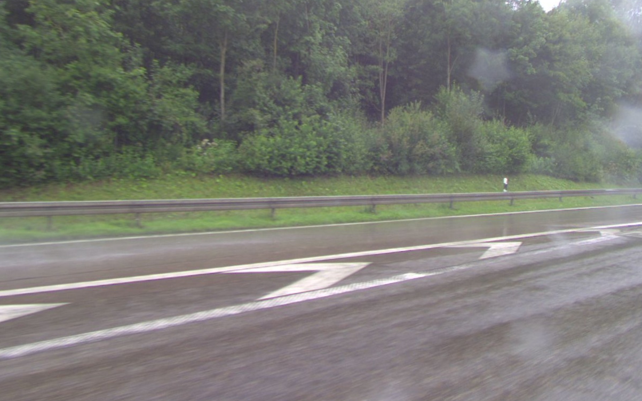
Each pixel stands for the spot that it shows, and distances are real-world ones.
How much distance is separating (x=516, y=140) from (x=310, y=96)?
12.9 m

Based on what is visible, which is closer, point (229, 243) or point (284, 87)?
point (229, 243)

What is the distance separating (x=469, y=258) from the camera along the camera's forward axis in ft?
31.2

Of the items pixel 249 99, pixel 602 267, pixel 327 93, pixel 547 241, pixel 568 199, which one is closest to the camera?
pixel 602 267

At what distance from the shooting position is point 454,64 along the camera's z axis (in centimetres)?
3987

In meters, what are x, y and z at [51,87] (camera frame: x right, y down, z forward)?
(-8.65, -3.49, 16.56)

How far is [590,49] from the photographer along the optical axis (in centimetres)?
4285

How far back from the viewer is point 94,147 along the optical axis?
17634 millimetres

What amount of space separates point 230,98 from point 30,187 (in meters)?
9.55

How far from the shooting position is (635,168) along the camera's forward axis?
40.8 metres

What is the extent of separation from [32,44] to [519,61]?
32.9 m

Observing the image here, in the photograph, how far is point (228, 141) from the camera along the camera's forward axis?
21.5 metres

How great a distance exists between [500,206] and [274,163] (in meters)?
9.36

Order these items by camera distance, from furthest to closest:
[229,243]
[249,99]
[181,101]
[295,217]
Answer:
[249,99] → [181,101] → [295,217] → [229,243]

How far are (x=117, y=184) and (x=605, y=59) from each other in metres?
46.5

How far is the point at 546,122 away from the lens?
42.8 m

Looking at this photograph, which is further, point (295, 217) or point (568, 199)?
point (568, 199)

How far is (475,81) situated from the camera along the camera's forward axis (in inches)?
1594

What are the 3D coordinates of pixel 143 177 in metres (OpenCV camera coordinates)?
(-6.18, -0.76, 18.28)

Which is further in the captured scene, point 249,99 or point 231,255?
point 249,99

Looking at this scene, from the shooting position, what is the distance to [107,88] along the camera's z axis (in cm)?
1845

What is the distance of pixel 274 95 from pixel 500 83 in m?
22.6

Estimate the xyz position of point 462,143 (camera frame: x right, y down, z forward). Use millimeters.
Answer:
(7340, -2879, 27733)
